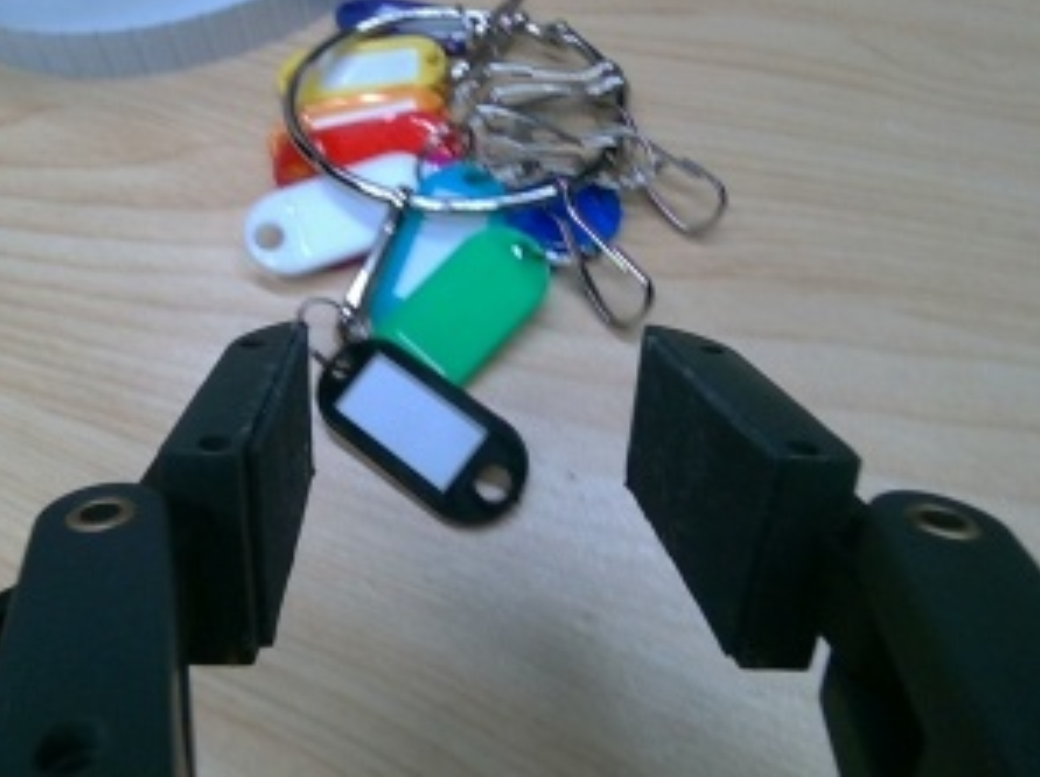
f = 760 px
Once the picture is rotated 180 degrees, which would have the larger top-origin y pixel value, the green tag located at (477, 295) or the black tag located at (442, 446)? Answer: The green tag
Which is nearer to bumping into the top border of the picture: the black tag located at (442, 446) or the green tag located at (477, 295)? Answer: The green tag
